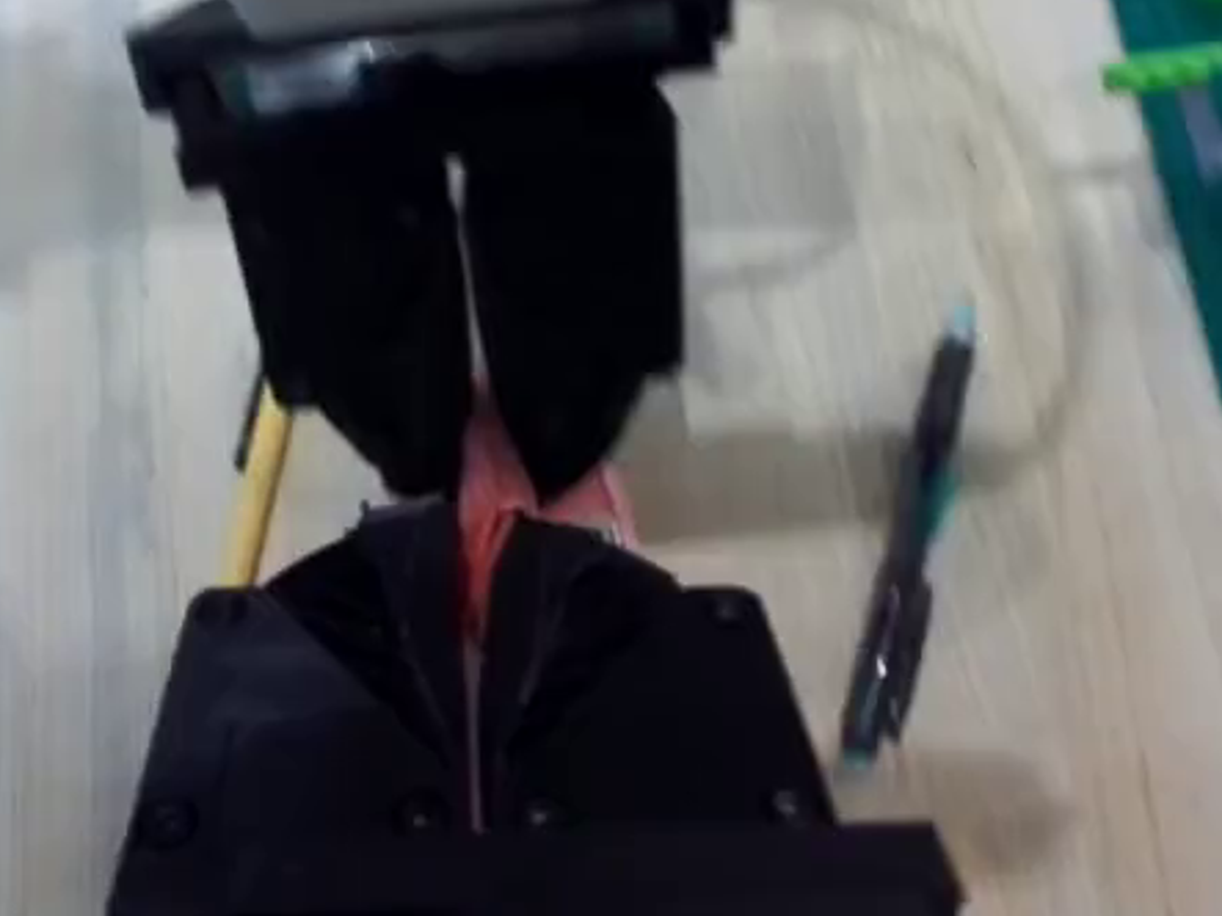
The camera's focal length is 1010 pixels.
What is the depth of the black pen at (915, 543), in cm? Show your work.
Actual size ≈ 14.6 cm
Opposite edges: (864, 765), (970, 308)
Size in pixels = √((970 − 864)² + (765 − 308)²) = 469 px
Distance = focal length × actual size / size in pixels = 1010 × 14.6 / 469 = 31.4 cm
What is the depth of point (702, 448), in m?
0.323
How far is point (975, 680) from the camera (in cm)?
29.8
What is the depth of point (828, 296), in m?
0.328
